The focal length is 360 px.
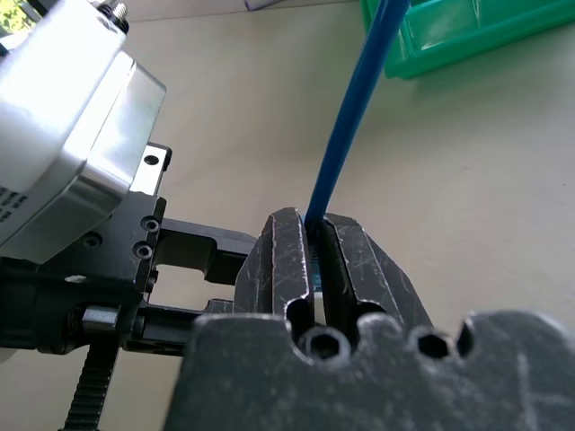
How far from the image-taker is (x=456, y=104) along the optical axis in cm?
18.2

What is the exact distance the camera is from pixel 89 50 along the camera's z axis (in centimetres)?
6.8

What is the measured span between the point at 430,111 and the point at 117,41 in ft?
0.52

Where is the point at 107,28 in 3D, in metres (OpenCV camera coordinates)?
(-0.036, -0.038, 0.073)

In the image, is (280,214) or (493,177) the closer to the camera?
(280,214)

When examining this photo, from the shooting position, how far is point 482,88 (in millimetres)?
181

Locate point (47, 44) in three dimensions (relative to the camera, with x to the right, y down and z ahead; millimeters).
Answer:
(-43, -30, 64)

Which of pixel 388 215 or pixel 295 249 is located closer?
pixel 295 249

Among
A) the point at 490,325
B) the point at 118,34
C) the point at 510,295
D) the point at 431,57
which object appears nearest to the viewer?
the point at 490,325

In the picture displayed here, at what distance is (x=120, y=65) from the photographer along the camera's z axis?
0.242ft

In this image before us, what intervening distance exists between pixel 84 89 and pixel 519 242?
0.486 feet

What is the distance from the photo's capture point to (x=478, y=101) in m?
0.18

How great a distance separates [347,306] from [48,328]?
0.09 metres

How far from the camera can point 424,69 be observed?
19.6cm

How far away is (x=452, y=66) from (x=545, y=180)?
0.288 feet

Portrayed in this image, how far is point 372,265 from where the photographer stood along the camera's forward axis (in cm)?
7.4

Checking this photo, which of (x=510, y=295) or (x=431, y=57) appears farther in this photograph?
(x=431, y=57)

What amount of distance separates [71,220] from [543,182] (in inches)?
6.46

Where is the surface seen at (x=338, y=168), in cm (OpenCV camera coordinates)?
(1.2, -1.0, 7.7)

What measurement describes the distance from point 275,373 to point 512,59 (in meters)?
0.21

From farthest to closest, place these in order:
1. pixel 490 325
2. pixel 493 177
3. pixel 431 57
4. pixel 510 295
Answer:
pixel 431 57
pixel 493 177
pixel 510 295
pixel 490 325

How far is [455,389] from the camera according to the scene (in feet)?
0.13

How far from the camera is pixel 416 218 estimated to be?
156 millimetres
